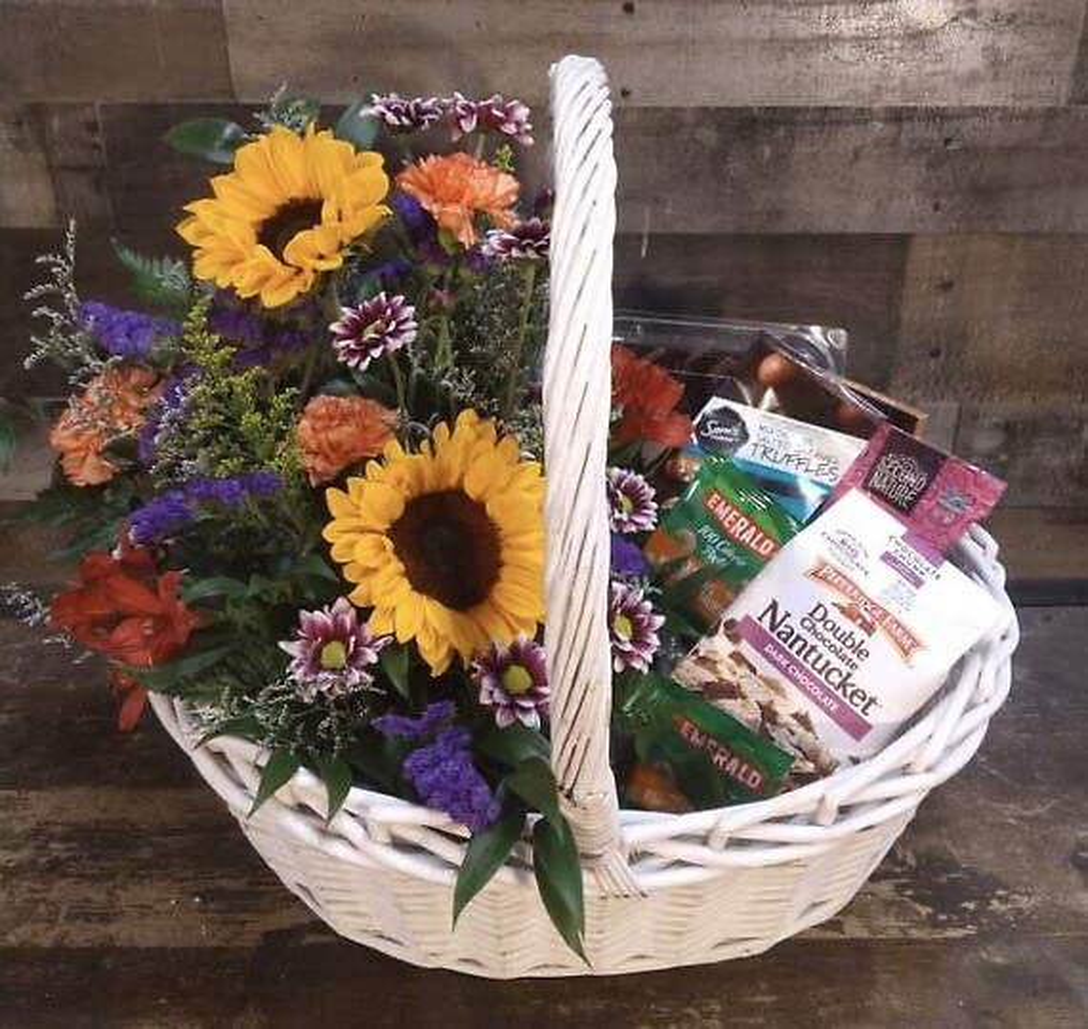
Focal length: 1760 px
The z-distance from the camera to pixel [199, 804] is 41.7 in.
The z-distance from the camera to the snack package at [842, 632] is 36.2 in.
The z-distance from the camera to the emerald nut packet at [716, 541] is 38.2 in.
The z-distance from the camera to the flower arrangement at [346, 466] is 33.5 in.
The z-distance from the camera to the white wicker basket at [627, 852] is 31.5 in.
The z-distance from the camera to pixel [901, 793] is 33.1 in.
